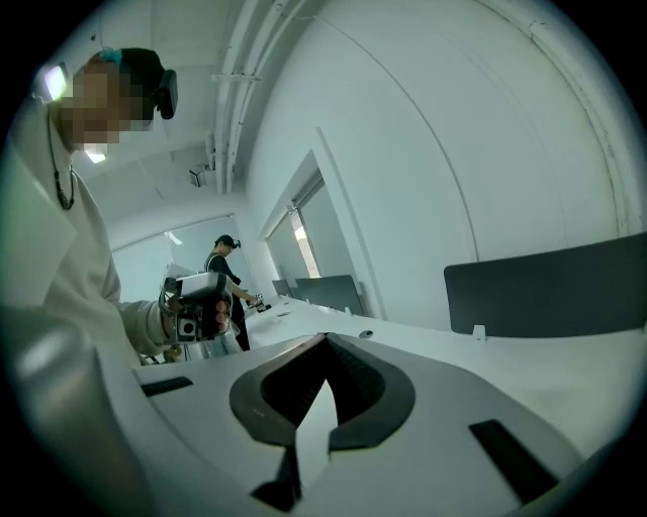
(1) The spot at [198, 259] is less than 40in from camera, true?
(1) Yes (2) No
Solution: 2
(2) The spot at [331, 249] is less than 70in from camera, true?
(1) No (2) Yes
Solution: 2
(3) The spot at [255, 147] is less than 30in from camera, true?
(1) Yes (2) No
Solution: 2
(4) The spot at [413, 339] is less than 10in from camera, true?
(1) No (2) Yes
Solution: 1
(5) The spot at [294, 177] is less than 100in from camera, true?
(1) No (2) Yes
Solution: 2
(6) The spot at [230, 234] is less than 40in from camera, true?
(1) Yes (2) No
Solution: 2
